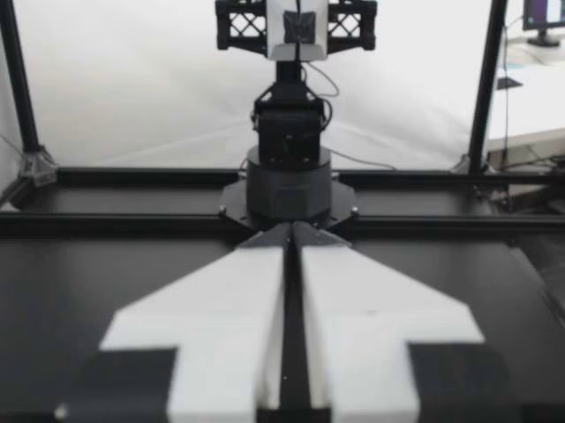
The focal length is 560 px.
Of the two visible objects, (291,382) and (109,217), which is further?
(109,217)

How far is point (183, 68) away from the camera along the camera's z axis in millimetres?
981

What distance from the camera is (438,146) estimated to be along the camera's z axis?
0.977 m

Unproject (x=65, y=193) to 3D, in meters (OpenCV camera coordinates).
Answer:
(-0.376, -0.024, 0.902)

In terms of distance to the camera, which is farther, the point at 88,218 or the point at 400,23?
the point at 400,23

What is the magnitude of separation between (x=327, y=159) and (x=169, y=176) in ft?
0.993

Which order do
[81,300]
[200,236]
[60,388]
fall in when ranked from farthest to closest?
[200,236], [81,300], [60,388]

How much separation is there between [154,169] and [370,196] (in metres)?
0.360

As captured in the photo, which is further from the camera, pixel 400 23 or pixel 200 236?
pixel 400 23

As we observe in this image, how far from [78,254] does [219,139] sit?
383mm

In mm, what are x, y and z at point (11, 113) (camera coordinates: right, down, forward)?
(-463, -153, 900)

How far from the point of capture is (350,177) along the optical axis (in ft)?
3.056

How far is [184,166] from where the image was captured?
101.6 centimetres

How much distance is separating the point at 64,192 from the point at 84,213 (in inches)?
4.87

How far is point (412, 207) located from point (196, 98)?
0.435 metres

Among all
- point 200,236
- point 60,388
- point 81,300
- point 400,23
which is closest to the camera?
point 60,388

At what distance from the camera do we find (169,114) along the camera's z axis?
3.322 ft

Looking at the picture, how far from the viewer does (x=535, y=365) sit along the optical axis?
554 mm

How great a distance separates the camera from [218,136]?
41.10 inches

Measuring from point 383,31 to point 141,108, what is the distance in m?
0.440

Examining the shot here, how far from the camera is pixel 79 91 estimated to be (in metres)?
0.968

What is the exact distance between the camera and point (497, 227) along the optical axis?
0.792m

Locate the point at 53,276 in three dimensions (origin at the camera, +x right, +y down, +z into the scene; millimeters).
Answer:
(-304, 84, 694)
